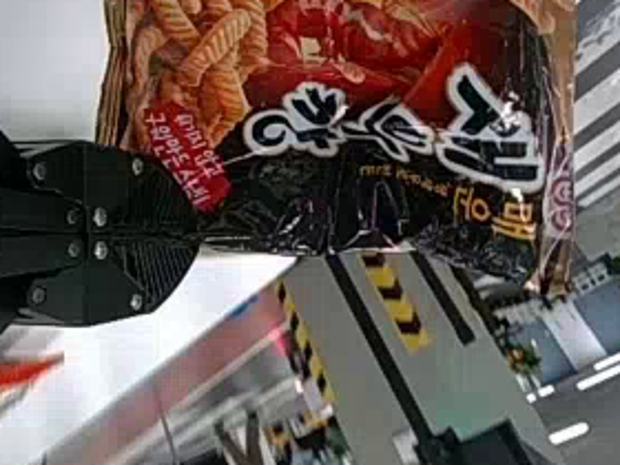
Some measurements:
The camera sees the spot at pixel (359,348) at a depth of 248.3 cm.
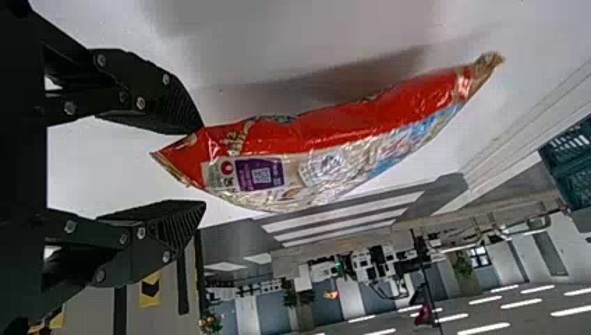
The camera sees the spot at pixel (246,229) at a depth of 406.5 cm.
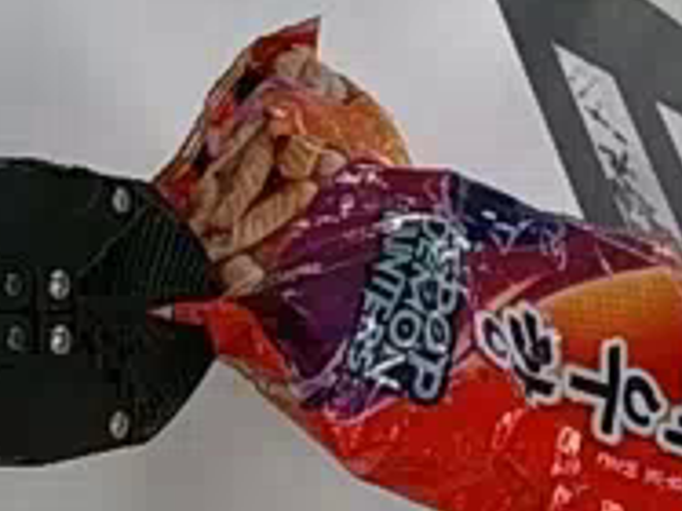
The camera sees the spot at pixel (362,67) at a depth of 46.8 cm.
